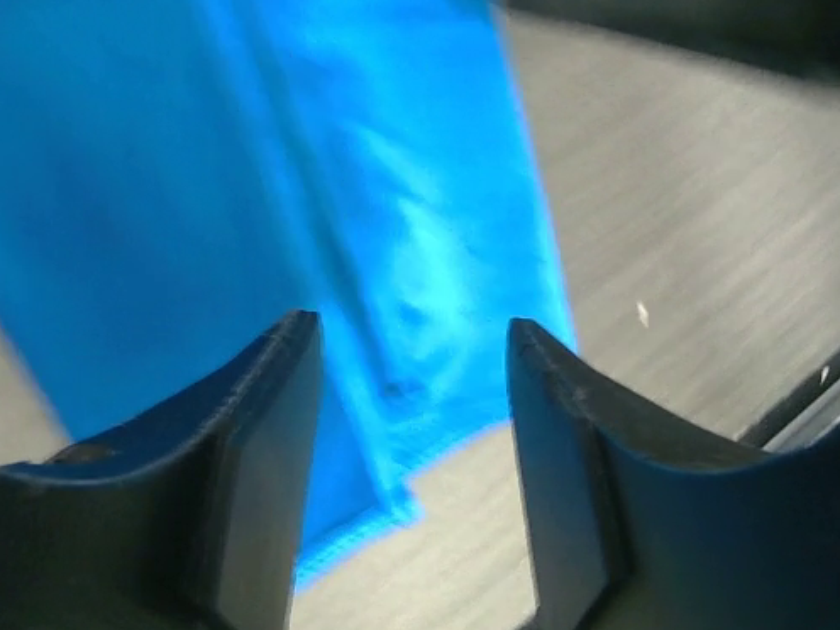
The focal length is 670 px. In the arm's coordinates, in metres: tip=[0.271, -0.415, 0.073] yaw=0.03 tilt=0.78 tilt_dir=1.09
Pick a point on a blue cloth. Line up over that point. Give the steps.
Blue cloth: at (197, 85)
Going straight down, the gripper lands at: (344, 284)
Gap right in the picture ≈ -0.036 m
Gap up in the picture ≈ 0.055 m
Picture right, in the arm's axes = (cos(yaw), sin(yaw)) = (cos(0.03), sin(0.03)) = (1.000, 0.030)
Picture up, in the arm's axes = (-sin(yaw), cos(yaw)) = (-0.030, 1.000)
Move = gap right × picture right + gap up × picture up = -0.036 × (1.000, 0.030) + 0.055 × (-0.030, 1.000) = (-0.038, 0.054) m
New position = tip + move = (0.271, -0.415) + (-0.038, 0.054) = (0.233, -0.361) m
Distance to move = √((-0.038)² + 0.054²) = 0.066 m
Lined up before moving (within 0.02 m)? 0.066 ≥ 0.02, so no
